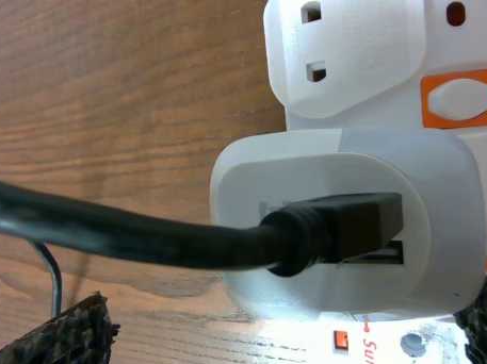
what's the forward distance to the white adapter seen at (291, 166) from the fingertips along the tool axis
0.006 m.

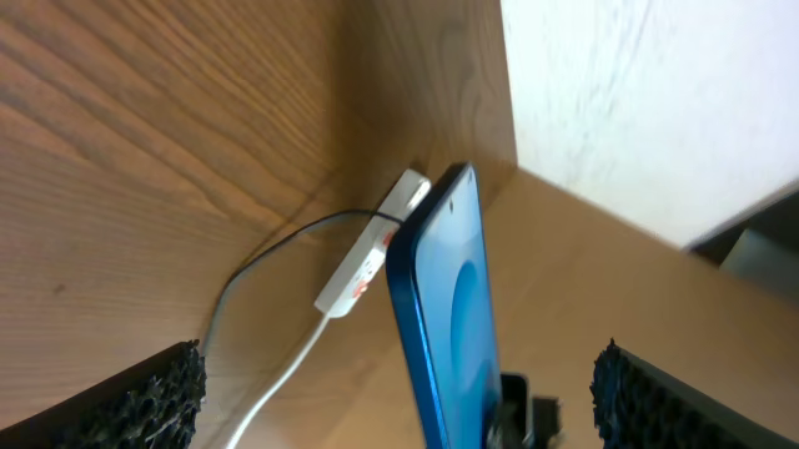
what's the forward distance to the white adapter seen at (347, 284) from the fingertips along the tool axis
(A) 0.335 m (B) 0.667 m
A

